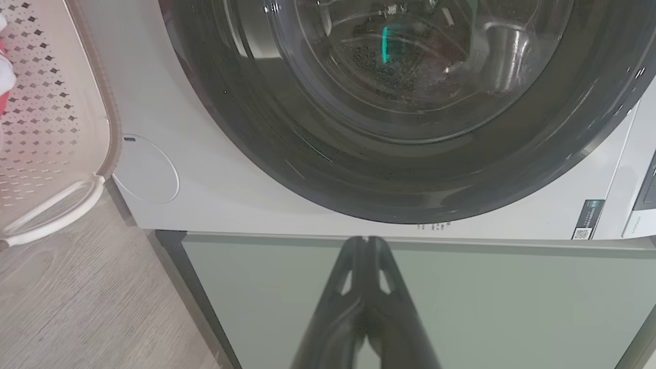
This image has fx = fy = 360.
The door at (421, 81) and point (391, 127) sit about 7 centimetres from each other.
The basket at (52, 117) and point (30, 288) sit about 23 centimetres from each other.
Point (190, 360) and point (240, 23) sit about 74 centimetres from each other.
